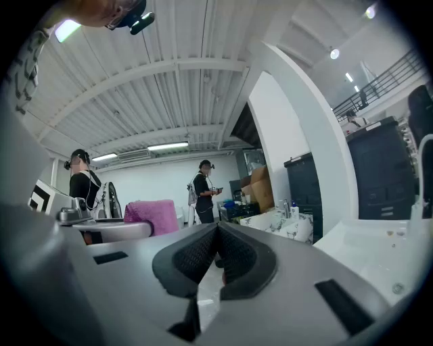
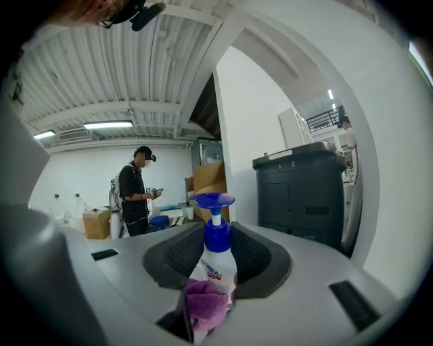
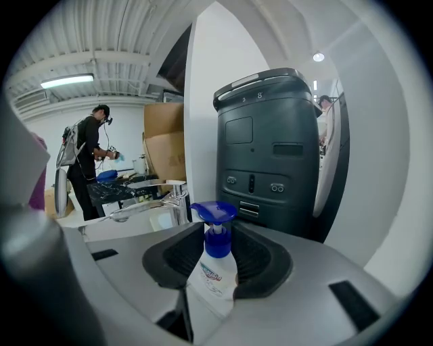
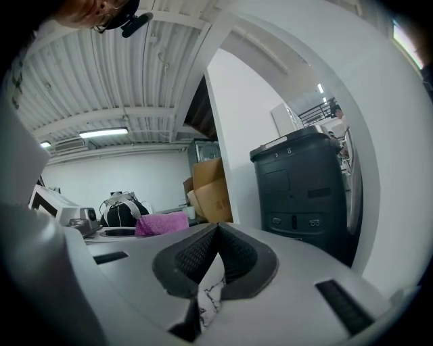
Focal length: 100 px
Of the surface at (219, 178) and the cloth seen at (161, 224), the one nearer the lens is the cloth seen at (161, 224).
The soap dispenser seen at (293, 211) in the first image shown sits 2.3ft from the camera.
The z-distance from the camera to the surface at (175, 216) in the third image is 0.6ft.
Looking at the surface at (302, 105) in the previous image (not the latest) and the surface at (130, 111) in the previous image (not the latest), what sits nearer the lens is the surface at (302, 105) in the previous image (not the latest).
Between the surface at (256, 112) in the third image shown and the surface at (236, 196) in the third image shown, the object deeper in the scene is the surface at (236, 196) in the third image shown.
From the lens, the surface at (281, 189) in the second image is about 1.7ft away.
